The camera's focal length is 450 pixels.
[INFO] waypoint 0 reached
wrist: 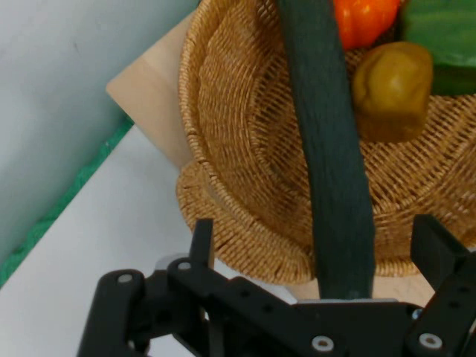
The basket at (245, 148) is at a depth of 370 mm.
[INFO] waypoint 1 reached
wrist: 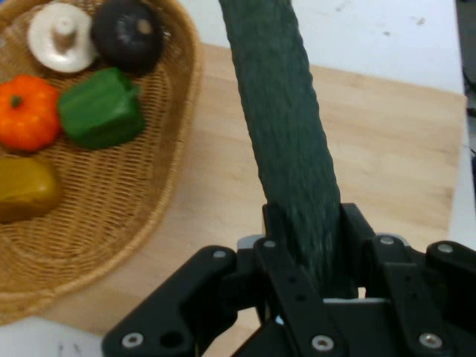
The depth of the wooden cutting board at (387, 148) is 496 mm.
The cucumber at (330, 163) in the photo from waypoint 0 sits 271 mm from the camera.
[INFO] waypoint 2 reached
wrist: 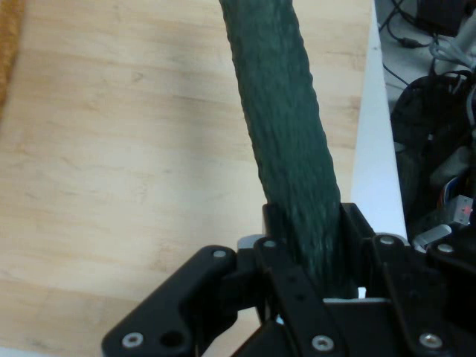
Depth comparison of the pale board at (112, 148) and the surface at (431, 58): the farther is the surface at (431, 58).
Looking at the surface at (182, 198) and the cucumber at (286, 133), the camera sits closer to the cucumber at (286, 133).
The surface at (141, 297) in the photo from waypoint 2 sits 330 mm from the camera.
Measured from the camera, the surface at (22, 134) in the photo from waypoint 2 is 370 mm away.
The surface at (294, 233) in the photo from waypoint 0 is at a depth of 329 mm.
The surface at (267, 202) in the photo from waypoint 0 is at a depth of 355 mm.
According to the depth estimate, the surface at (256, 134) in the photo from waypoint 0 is 376 mm from the camera.
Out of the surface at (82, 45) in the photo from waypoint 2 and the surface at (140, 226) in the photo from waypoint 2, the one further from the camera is the surface at (82, 45) in the photo from waypoint 2.
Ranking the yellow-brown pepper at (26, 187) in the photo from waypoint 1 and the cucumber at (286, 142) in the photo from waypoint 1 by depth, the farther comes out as the yellow-brown pepper.
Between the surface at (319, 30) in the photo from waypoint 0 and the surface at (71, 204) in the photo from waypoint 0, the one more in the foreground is the surface at (319, 30) in the photo from waypoint 0.
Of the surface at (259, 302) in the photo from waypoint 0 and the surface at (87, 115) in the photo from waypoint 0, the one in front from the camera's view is the surface at (259, 302) in the photo from waypoint 0.
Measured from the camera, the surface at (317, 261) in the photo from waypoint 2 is 182 mm away.
